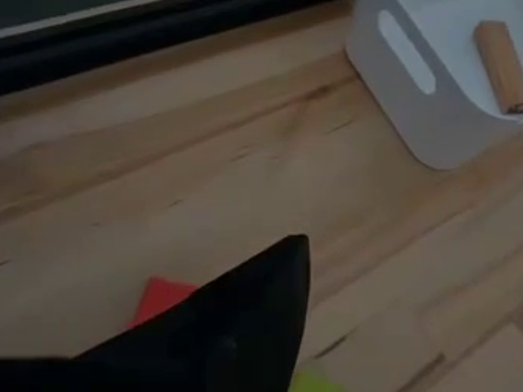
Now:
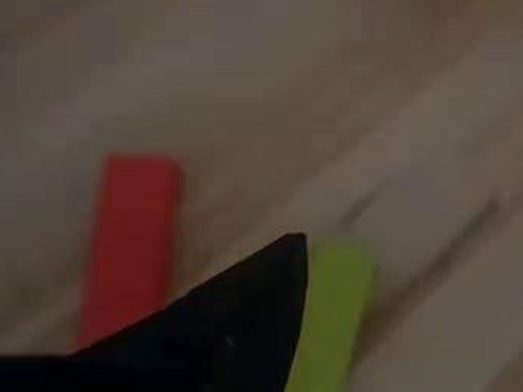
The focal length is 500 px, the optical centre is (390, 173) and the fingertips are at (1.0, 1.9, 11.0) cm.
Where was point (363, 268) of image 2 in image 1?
[332, 391]
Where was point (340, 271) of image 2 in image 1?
out of view
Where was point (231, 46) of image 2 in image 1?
[257, 210]
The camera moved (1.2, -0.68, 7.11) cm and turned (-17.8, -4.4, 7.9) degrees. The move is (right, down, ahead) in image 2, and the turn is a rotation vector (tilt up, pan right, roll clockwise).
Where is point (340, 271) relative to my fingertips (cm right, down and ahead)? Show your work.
Same point in image 1: out of view, so can't triangulate
Depth by eye ≈ 20.0 cm
Right of the camera = (x - centre x) × depth / focal length = (340 - 390) × 20.0 / 500 = -2.0 cm
Down from the camera = (y - centre y) × depth / focal length = (271 - 173) × 20.0 / 500 = 3.9 cm
Offset = (right, down, depth) - fingertips = (-2.0, 3.9, 20.0) - (1.0, 1.9, 11.0) = (-3.0, 2.0, 9.0) cm
Is that point where the fingertips would close? no
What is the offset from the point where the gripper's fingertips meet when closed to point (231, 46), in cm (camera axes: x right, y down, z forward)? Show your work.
Same point in image 1: (257, 210)
Lens distortion: small
Without the rotation = (257, 210) rotated by (17.8, 4.4, -7.9) degrees = (291, 69)
Parallax in x = 291 - 231 = 60 px
Pixels from centre = 291 - 390 = -99 px
Depth = (focal length × move right - pixels from centre × move ahead) / parallax = (500 × 1.2 - (-99) × 7.11) / 60 = (600 - (-703.89)) / 60 = 1303.89 / 60 = 21.7 cm
Right of the camera = (x - centre x) × depth / focal length = (231 - 390) × 21.7 / 500 = -6.9 cm
Down from the camera = (y - centre y) × depth / focal length = (46 - 173) × 21.7 / 500 = -5.5 cm
Offset = (right, down, depth) - fingertips = (-6.9, -5.5, 21.7) - (1.0, 1.9, 11.0) = (-7.9, -7.4, 10.7) cm
Is that point where the fingertips would close? no
